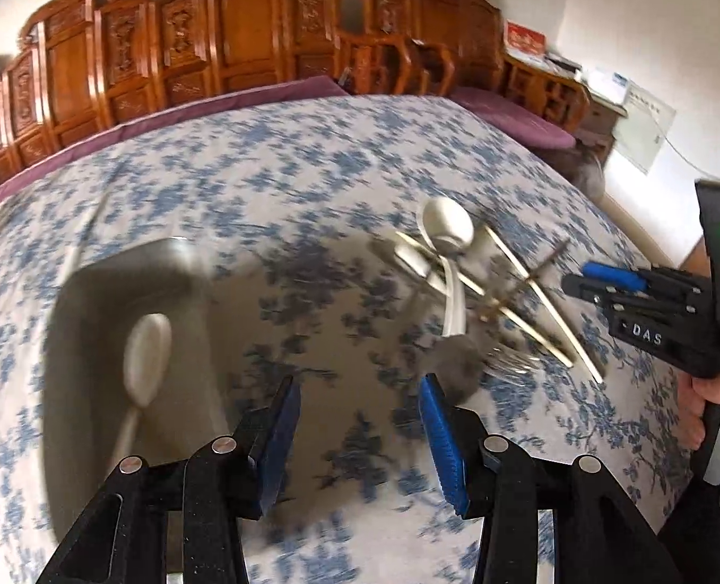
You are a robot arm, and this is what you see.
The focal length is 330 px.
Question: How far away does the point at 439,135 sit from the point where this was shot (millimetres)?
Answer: Depth: 487 millimetres.

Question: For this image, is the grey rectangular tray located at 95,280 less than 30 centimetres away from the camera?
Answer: Yes

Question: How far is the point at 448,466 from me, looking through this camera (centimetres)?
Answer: It's about 7.7 centimetres away.

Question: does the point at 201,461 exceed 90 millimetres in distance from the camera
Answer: No

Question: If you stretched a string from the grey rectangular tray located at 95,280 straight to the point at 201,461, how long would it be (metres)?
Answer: I'd say 0.212 metres.

